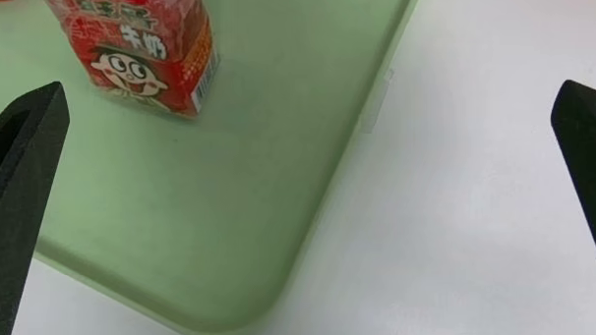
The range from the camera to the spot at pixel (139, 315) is 27.5cm.
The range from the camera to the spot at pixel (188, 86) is 25.5cm.
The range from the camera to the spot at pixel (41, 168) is 10.2cm.
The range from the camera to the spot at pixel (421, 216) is 27.6cm.
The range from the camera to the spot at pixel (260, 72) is 28.8cm.
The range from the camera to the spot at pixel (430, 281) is 27.2cm.
